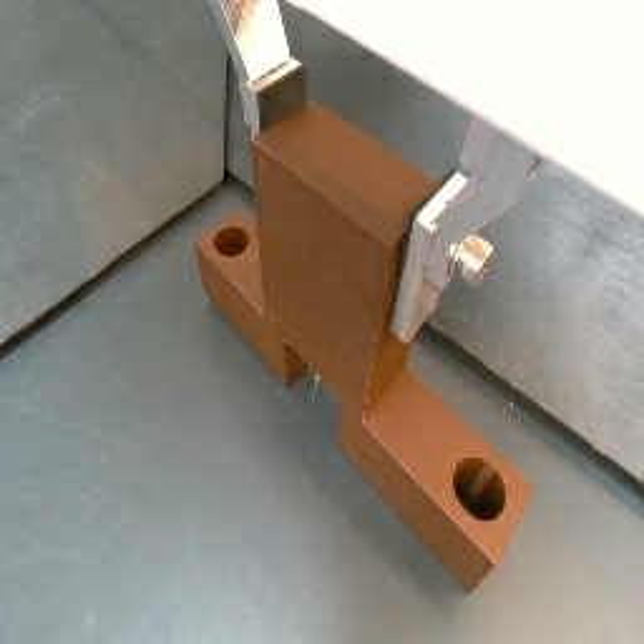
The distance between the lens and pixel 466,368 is 8 inches.
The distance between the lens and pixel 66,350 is 9 inches.
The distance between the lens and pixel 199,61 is 11 inches.
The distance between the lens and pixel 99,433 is 8 inches.
